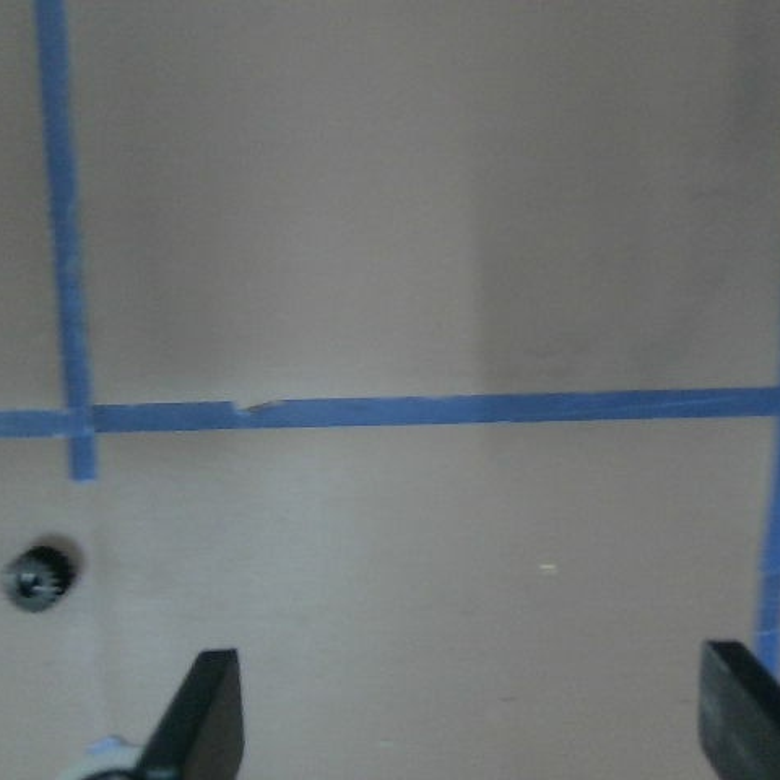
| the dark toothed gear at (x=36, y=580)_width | 0.025 meters |
